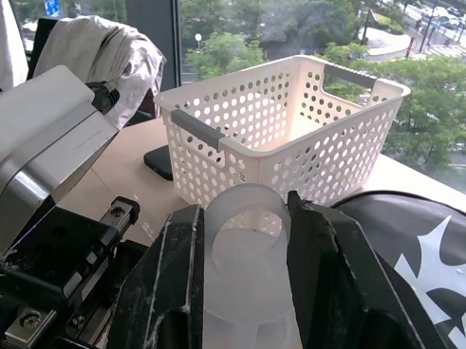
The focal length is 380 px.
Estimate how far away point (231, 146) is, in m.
0.31
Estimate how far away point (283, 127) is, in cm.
52.0
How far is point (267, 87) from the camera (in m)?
0.47
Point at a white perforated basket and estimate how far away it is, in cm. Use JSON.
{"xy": [263, 124], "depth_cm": 49.4}
